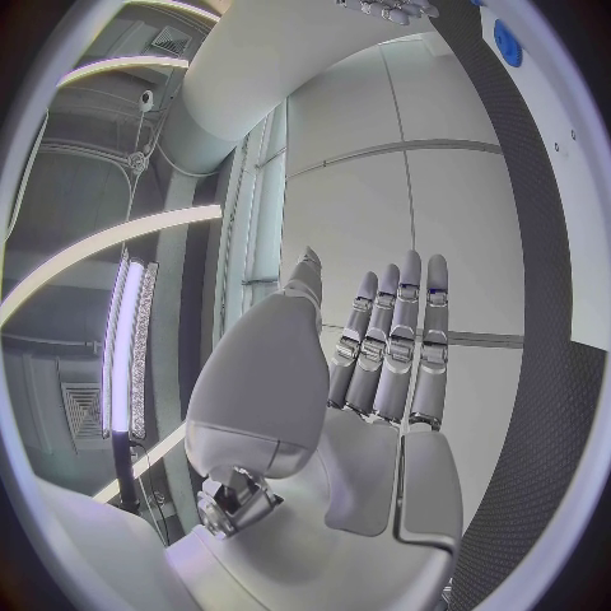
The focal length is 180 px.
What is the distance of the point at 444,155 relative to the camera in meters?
0.610

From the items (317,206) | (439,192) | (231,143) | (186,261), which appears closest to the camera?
(439,192)

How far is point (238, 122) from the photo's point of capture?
105.5 cm

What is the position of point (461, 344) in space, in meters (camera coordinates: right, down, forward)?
(0.689, 0.130, 0.595)

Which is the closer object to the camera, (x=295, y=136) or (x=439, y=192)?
(x=439, y=192)

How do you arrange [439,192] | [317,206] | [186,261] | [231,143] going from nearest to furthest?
[439,192], [317,206], [231,143], [186,261]

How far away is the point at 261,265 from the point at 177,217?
925 mm

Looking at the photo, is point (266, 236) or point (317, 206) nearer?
point (317, 206)

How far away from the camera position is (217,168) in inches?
63.51

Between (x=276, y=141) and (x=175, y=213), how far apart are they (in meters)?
1.357

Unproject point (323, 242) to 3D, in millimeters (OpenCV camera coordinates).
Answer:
(91, -320, 1016)

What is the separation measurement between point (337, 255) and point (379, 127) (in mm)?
710

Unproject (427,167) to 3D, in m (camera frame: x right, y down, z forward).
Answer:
(0.623, -0.596, 0.670)

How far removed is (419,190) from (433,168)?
0.139 m

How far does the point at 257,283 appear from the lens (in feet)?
5.868

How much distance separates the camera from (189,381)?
1.523m

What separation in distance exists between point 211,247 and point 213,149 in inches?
30.69

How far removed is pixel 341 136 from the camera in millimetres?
919

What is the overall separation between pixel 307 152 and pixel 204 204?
4.210ft

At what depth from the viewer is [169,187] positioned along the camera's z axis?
4.133 ft

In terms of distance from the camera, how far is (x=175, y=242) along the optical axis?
144.5cm

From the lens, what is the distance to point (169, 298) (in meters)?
1.481
